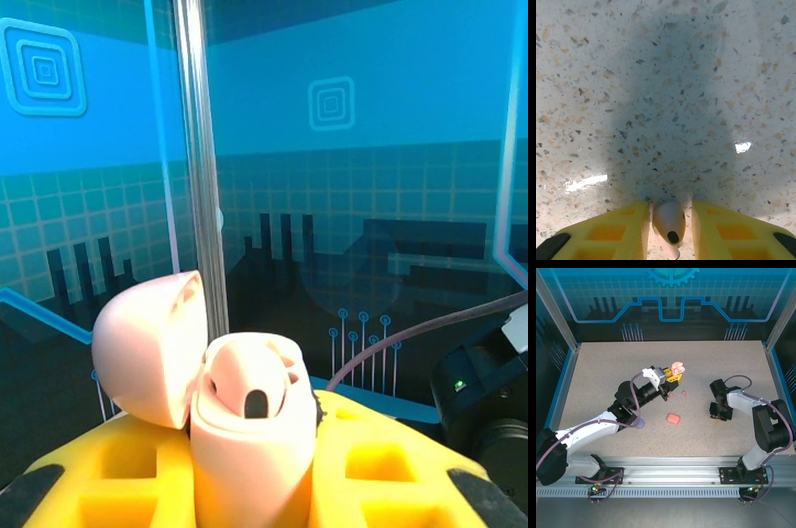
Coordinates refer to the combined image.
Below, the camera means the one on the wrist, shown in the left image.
* **point (256,312) depth:** 84.7 centimeters
* **point (0,405) camera distance:** 54.3 centimeters
* **more distant of the pale pink charging case at (248,451) / point (478,373):** point (478,373)
* **depth of point (135,384):** 6.6 centimeters
* **point (94,163) z-depth:** 63.3 centimeters
* **camera depth of point (170,170):** 76.5 centimeters
* **point (227,329) distance to camera:** 88.9 centimeters
